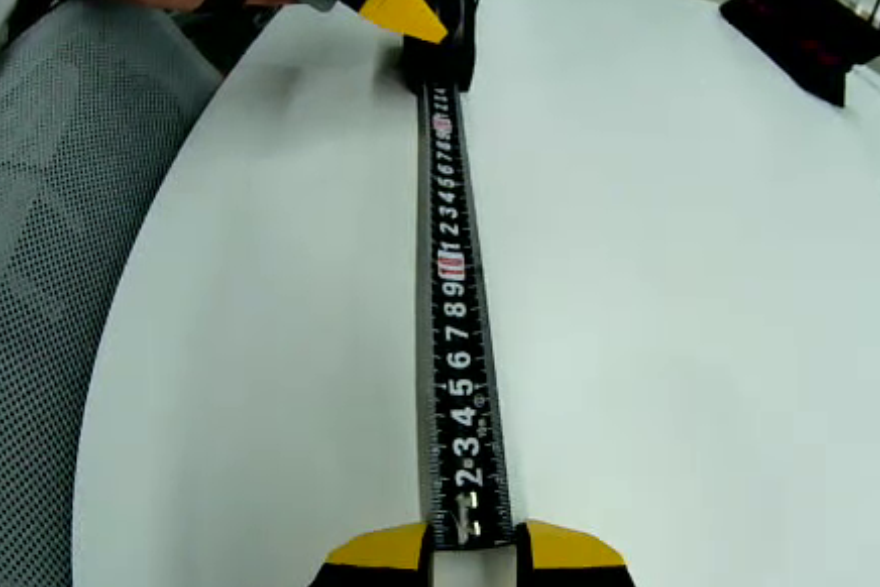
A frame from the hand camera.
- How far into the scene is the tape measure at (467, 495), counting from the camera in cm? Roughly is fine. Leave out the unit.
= 12
